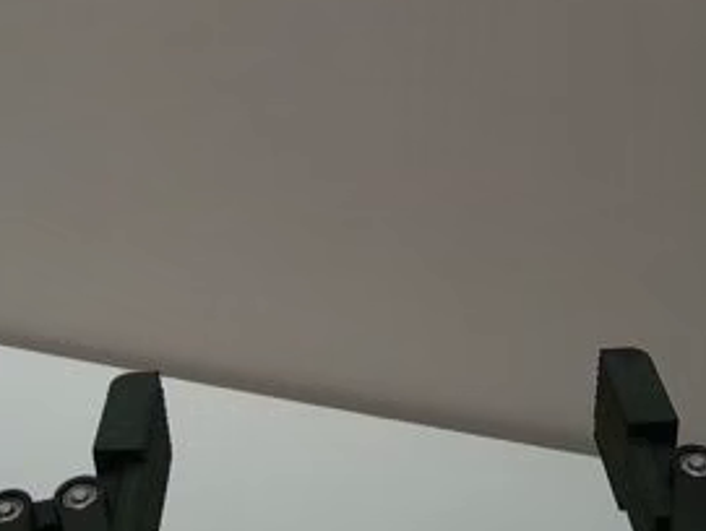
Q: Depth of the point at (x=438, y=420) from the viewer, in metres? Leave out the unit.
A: 0.48
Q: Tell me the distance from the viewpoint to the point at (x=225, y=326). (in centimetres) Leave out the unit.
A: 48
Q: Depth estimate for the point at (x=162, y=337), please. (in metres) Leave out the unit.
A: 0.49
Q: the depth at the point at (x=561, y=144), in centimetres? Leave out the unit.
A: 40
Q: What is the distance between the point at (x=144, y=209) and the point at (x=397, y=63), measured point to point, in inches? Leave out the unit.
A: 5
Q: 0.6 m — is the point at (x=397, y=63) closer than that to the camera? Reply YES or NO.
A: YES
